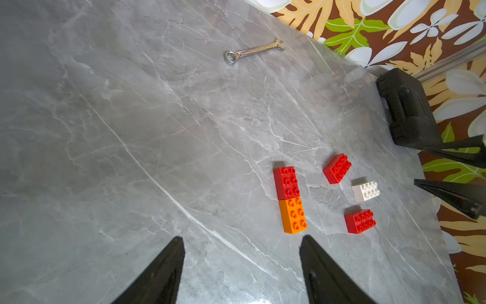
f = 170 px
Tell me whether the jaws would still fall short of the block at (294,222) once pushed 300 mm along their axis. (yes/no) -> no
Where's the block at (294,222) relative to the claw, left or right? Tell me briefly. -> right
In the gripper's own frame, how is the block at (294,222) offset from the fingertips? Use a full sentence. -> The gripper should go 82 mm to the right, 126 mm down and 128 mm forward.
